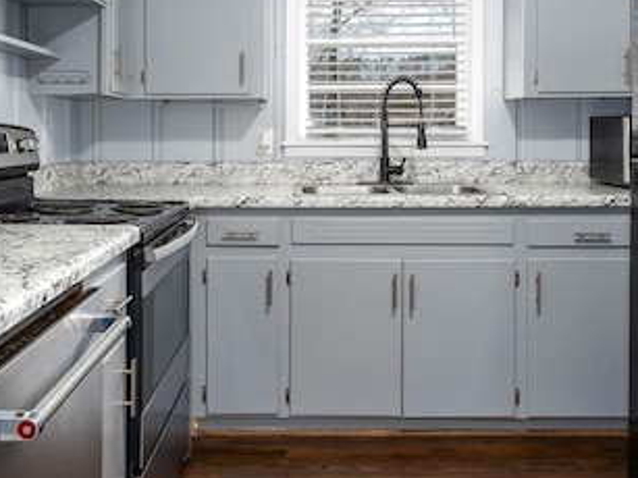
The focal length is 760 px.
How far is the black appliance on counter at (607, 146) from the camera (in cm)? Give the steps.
Endpoints: (609, 115), (609, 186)
True size: about 29.8 cm
Size in pixels = 186 - 115 = 71 px
Depth = focal length * true size / size in pixels = 760 * 29.8 / 71 = 319.0 cm
